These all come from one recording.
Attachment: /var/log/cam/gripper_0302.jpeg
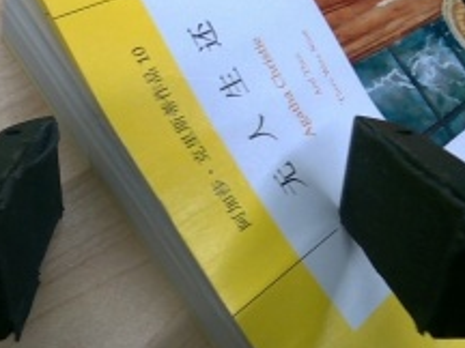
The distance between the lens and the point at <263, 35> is 11cm.
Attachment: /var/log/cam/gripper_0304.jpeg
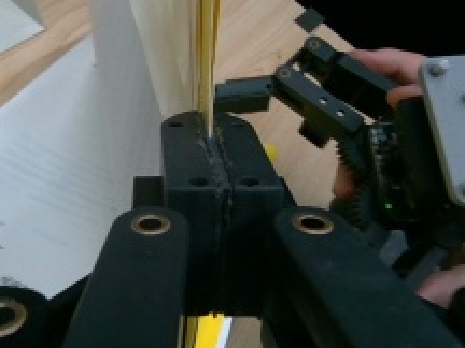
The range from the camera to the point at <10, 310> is 6cm.
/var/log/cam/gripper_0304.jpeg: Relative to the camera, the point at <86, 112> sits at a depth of 28cm.
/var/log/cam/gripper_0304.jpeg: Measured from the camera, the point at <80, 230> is 23cm away.
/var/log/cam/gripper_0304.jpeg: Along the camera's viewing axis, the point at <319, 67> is 26cm out.
